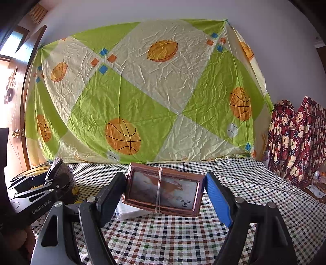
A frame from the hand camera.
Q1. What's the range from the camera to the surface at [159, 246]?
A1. 14.8 centimetres

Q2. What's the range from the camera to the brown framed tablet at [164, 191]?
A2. 10.4 centimetres

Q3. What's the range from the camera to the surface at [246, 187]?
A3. 29.2 centimetres

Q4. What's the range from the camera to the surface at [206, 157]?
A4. 53.0 centimetres

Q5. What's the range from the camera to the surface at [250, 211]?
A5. 5.5 centimetres

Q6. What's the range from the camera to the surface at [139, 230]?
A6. 18.4 centimetres

